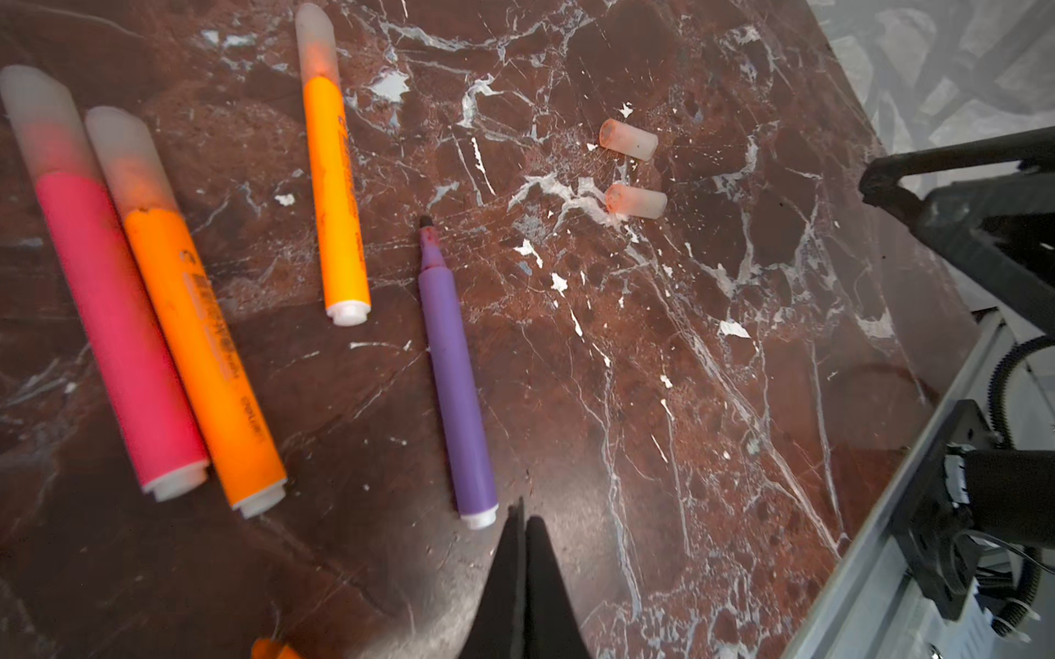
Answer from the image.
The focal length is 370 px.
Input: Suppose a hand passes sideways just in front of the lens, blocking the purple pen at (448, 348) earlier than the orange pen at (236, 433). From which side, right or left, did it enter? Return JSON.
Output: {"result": "right"}
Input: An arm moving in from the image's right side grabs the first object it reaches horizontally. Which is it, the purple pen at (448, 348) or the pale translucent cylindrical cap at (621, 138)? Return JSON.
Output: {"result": "the pale translucent cylindrical cap"}
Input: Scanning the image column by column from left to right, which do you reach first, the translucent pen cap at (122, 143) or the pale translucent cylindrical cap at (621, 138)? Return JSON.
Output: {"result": "the translucent pen cap"}
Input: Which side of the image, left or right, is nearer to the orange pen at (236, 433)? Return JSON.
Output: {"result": "left"}
